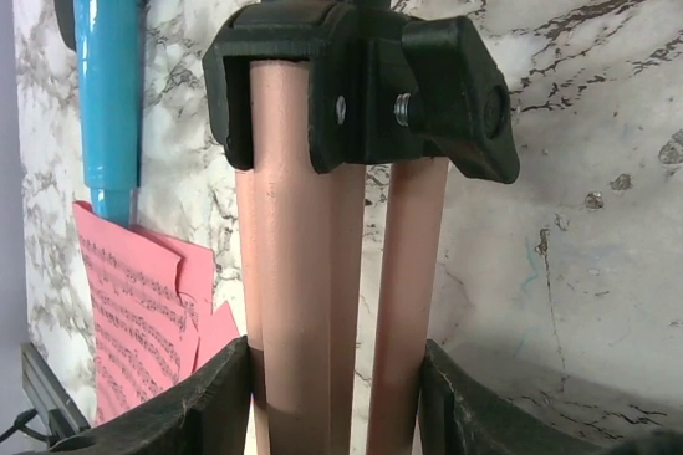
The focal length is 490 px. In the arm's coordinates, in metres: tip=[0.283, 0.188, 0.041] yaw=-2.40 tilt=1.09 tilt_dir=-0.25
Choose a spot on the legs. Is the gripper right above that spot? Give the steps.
Legs: pixel (332, 357)
Spot straight below the gripper: (400, 341)
Error right in the picture ≈ 0.028 m (as if seen from straight overhead; perspective puts the point's pixel left of the landing spot)
Error up in the picture ≈ 0.004 m
Picture right, in the arm's axes = (cos(yaw), sin(yaw)) = (cos(-2.40), sin(-2.40)) = (-0.737, -0.675)
Picture up, in the arm's axes = (-sin(yaw), cos(yaw)) = (0.675, -0.737)
Move = error right * picture right + error up * picture up = 0.028 * (-0.737, -0.675) + 0.004 * (0.675, -0.737) = (-0.018, -0.022) m
Target = tip + move = (0.283, 0.188) + (-0.018, -0.022) = (0.265, 0.166) m
Distance to move = sqrt((-0.018)^2 + (-0.022)^2) = 0.028 m
Lined up (within 0.02 m)? 0.028 >= 0.02, so no
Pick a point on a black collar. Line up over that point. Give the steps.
Black collar: pixel (356, 86)
Spot straight below the gripper: (400, 341)
Error right in the picture ≈ 0.048 m (as if seen from straight overhead; perspective puts the point's pixel left of the landing spot)
Error up in the picture ≈ 0.058 m
Picture right, in the arm's axes = (cos(yaw), sin(yaw)) = (cos(-2.40), sin(-2.40)) = (-0.737, -0.675)
Picture up, in the arm's axes = (-sin(yaw), cos(yaw)) = (0.675, -0.737)
Move = error right * picture right + error up * picture up = 0.048 * (-0.737, -0.675) + 0.058 * (0.675, -0.737) = (0.004, -0.075) m
Target = tip + move = (0.283, 0.188) + (0.004, -0.075) = (0.287, 0.113) m
Distance to move = sqrt(0.004^2 + (-0.075)^2) = 0.075 m
Lined up before the move (within 0.02 m)? 0.075 >= 0.02, so no
